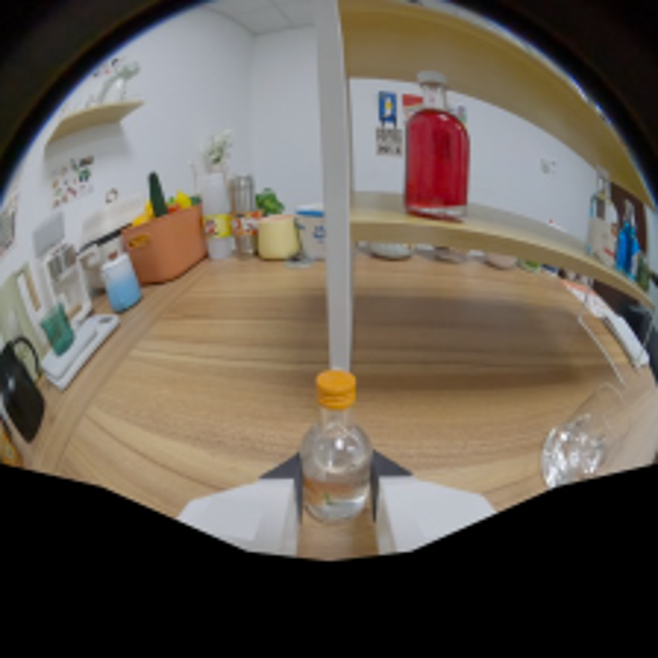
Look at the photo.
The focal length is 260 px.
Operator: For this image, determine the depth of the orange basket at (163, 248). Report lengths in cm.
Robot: 44.0 cm
